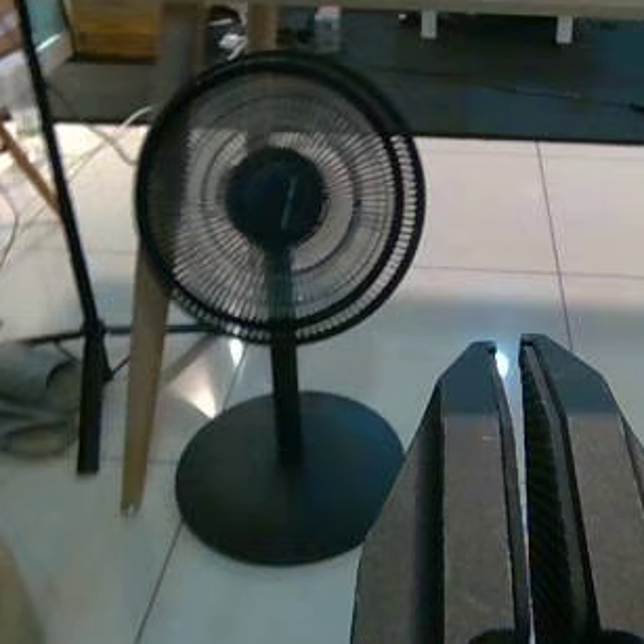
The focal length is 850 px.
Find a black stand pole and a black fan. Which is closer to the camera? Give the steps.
Black stand pole: at (95, 372), depth ≈ 121.2 cm
Black fan: at (277, 177), depth ≈ 88.1 cm
Comparison: 88.1 < 121.2
Answer: black fan
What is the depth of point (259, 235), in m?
0.88
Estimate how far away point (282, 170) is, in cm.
88.1
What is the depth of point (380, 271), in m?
0.89
